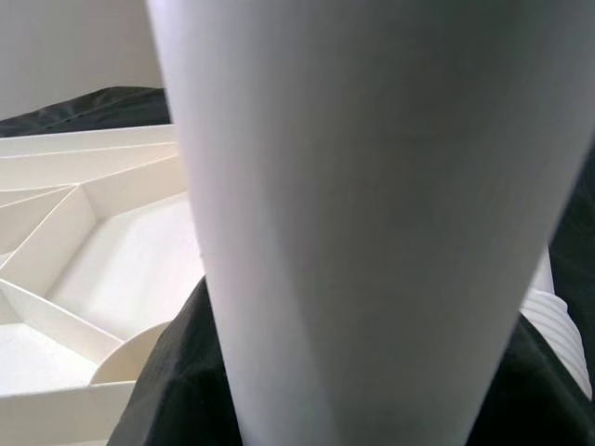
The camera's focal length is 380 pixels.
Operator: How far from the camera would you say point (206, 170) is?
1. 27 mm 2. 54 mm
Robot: 2
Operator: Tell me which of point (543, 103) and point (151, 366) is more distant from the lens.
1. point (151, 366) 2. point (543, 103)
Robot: 1
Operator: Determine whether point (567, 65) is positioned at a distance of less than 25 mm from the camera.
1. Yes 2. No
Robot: 2
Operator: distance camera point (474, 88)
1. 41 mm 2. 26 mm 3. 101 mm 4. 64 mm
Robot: 1
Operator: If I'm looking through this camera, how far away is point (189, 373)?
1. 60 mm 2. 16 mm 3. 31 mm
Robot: 1
